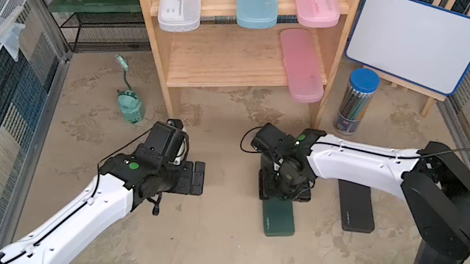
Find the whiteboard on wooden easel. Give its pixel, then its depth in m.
(382, 41), 0.967 m
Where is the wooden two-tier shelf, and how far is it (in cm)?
(238, 19), 66.2 cm
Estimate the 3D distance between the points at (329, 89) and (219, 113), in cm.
33.3
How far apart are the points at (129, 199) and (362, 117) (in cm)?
65.6
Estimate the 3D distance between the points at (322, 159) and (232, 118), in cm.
46.8
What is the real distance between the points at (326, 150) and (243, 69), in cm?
33.8
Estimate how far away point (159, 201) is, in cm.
72.5
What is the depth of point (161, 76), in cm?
84.4
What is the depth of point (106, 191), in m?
0.541
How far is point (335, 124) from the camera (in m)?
1.026
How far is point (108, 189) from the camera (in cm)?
54.5
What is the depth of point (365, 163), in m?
0.553
